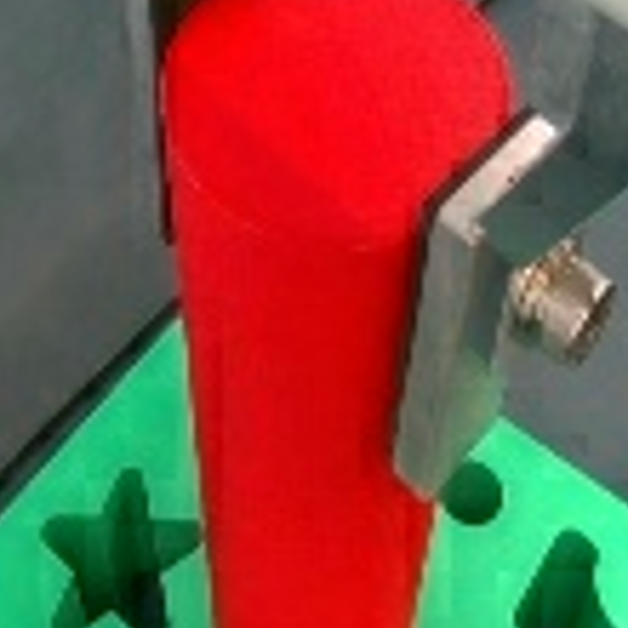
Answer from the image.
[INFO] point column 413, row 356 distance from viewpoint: 12.7 cm
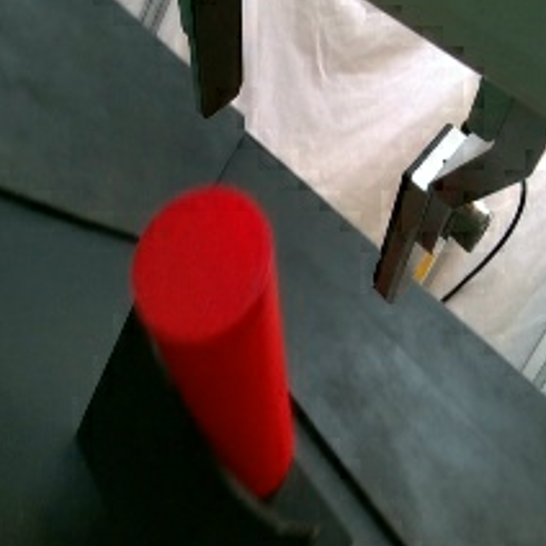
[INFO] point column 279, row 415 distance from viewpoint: 19.5 cm
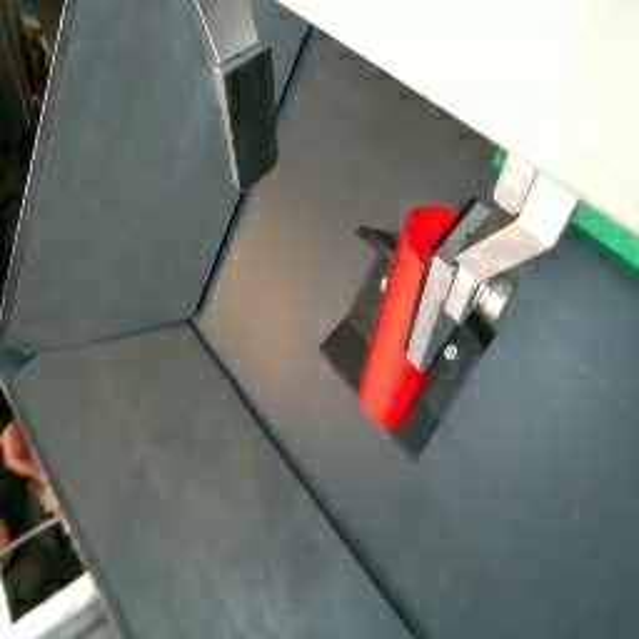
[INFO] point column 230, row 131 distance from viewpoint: 14.9 cm
